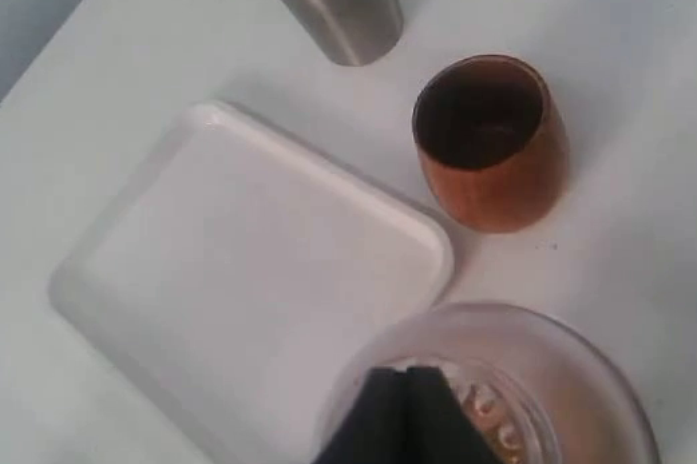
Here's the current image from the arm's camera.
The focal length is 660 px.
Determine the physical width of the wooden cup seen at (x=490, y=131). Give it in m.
0.064
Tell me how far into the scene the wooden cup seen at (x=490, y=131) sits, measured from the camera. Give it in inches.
13.4
